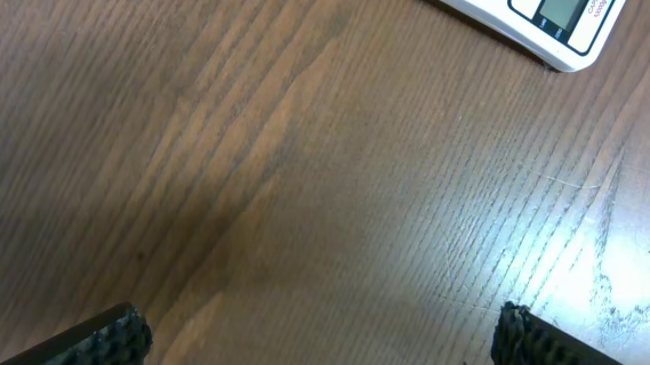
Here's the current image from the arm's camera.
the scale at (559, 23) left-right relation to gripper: right
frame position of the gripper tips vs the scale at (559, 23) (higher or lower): lower
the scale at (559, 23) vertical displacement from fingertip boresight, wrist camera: up 7.0cm
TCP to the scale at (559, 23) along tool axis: 15.2cm
